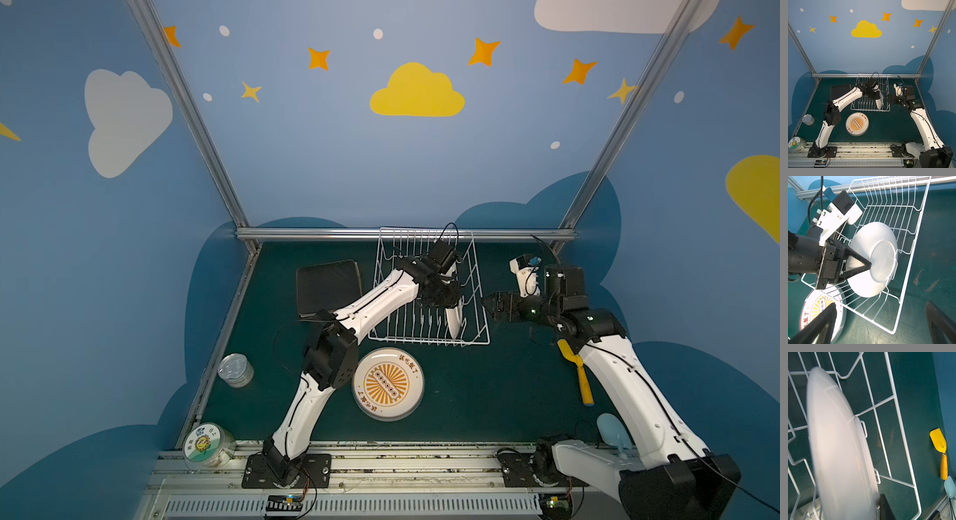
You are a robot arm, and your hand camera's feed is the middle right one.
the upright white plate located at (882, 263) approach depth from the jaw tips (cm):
15.0
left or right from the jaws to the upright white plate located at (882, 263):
right
